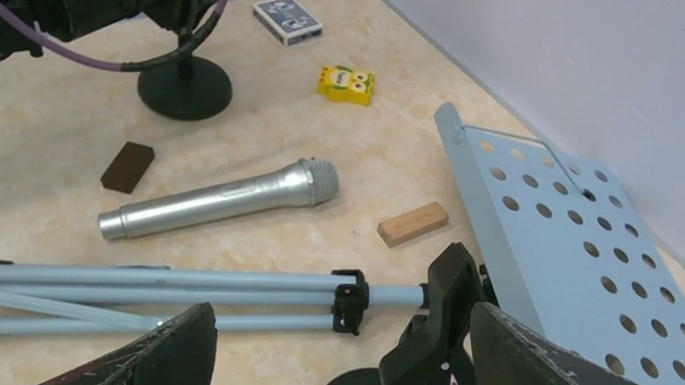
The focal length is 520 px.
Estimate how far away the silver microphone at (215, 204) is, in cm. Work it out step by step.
Actual size ≈ 23.0 cm
Edge pixels: (102, 233), (336, 175)
Size in pixels = sqrt((336 - 102)^2 + (233 - 175)^2) = 241 px
Depth = focal length * actual size / size in pixels = 520 * 23.0 / 241 = 49.6 cm
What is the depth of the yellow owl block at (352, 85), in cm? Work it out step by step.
Actual size ≈ 6.9 cm
Edge pixels: (319, 79), (372, 90)
Size in pixels = sqrt((372 - 319)^2 + (90 - 79)^2) = 54 px
Depth = focal length * actual size / size in pixels = 520 * 6.9 / 54 = 66.4 cm
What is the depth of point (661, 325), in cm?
49.7
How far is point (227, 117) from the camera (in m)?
0.621
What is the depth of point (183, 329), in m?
0.119
